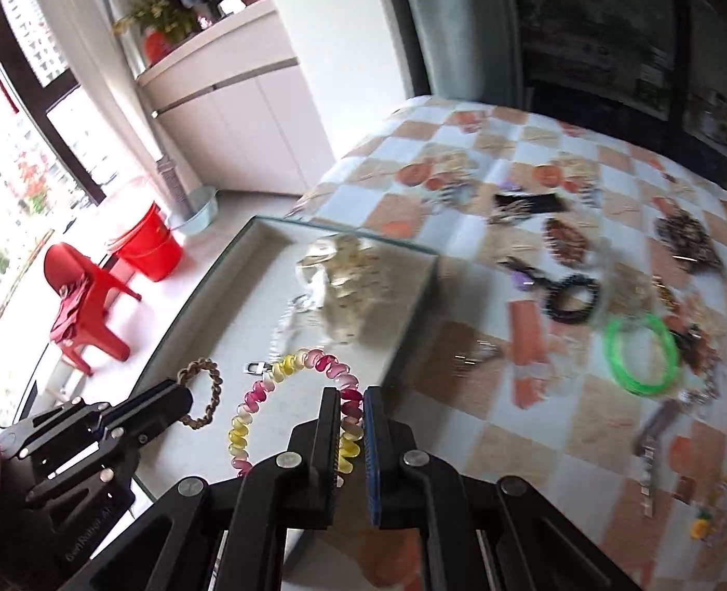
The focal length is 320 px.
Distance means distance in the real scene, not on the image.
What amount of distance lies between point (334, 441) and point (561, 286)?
0.789 ft

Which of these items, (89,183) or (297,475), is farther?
(89,183)

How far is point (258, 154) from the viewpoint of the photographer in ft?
3.84

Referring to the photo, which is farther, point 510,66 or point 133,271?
point 133,271

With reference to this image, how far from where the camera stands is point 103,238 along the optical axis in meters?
1.12

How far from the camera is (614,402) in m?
0.18

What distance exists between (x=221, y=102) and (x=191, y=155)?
53.9cm

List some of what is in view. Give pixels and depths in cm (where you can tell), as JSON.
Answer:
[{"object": "checkered tablecloth", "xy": [591, 430], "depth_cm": 17.3}, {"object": "green bangle", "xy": [643, 353]}, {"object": "leopard clip", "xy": [685, 235]}, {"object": "red bucket", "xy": [146, 246], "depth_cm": 120.3}, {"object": "black coil hair tie", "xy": [573, 299]}]

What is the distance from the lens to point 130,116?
3.491 feet

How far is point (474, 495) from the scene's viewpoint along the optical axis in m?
0.07

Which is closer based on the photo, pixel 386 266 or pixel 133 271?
pixel 386 266

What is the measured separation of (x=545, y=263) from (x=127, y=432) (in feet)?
1.10

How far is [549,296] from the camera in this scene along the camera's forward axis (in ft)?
0.78

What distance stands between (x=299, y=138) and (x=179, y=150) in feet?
2.86

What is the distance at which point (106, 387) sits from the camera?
3.410ft

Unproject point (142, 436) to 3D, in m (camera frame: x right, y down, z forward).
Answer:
(-0.110, 0.068, 0.119)

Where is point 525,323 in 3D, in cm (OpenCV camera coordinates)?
(13.2, 2.1, 23.6)

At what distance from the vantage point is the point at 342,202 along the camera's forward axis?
36.9 centimetres
